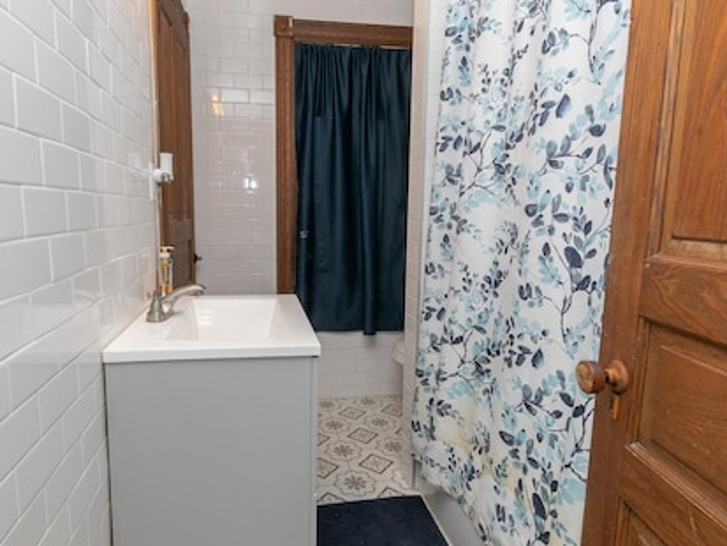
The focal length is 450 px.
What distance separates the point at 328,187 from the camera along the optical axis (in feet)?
8.84

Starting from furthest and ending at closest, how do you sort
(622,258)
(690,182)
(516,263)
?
1. (516,263)
2. (622,258)
3. (690,182)

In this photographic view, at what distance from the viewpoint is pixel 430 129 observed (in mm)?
1756

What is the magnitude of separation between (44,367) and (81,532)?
1.42 feet

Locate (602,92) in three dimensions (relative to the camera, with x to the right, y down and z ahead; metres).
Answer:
(0.47, -0.36, 0.95)

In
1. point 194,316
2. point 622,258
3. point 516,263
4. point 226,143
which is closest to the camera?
point 622,258

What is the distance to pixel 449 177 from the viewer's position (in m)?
1.63

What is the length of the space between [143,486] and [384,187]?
6.83 feet

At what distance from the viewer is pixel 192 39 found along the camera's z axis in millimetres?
2377

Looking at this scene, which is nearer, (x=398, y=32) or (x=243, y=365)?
(x=243, y=365)

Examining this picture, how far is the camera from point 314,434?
3.84 ft

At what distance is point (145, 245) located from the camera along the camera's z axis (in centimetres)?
139

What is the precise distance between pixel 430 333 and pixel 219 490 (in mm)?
905

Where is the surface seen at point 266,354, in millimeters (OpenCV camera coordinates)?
(-244, 200, 1097)

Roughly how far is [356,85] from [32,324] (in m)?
2.35

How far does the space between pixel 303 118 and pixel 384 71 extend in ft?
1.83

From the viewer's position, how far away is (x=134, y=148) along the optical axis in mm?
1258

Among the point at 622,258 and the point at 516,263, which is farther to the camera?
the point at 516,263

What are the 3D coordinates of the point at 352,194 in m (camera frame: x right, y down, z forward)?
(-0.08, -0.48, 2.75)

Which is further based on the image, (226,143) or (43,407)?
(226,143)

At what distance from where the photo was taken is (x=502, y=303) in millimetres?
1321

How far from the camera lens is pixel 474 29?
4.94ft

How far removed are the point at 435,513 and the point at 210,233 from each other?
1823mm
